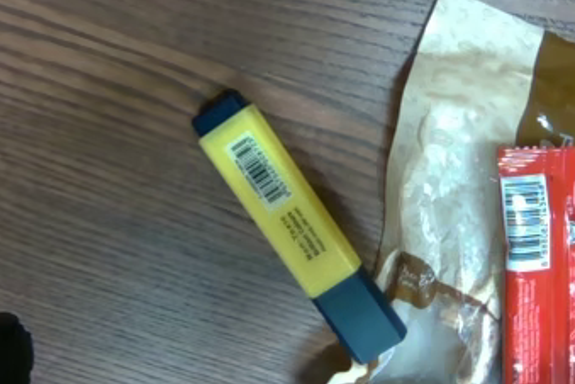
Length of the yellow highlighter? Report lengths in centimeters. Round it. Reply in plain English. Measured along its longest side, the yellow highlighter is about 12 cm.
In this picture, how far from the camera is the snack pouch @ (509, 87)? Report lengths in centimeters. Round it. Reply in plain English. Along the camera's viewing axis, the snack pouch @ (509, 87) is 20 cm out.
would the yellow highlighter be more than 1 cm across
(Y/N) Y
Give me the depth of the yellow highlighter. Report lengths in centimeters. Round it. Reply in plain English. Along the camera's viewing axis, the yellow highlighter is 20 cm out.
